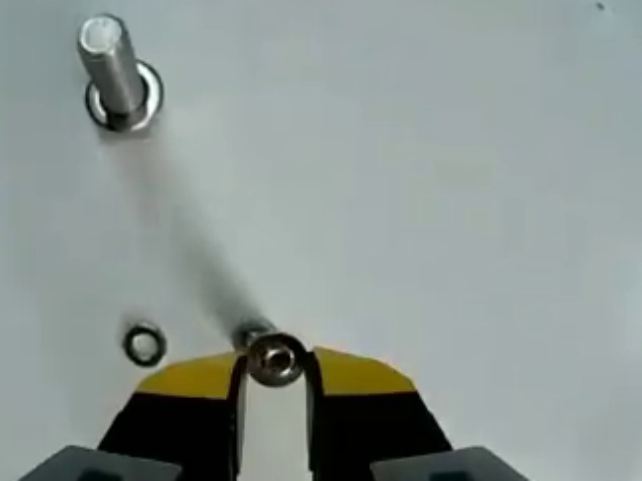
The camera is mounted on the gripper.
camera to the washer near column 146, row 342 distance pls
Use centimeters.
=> Approx. 17.4 cm.
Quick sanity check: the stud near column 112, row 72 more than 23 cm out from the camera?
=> No.
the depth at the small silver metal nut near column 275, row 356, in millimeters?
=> Approx. 129 mm.
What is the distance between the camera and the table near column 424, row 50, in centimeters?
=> Approx. 23.3 cm.
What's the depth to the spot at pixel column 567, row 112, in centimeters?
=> Approx. 26.5 cm.
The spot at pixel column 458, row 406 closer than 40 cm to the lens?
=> Yes.
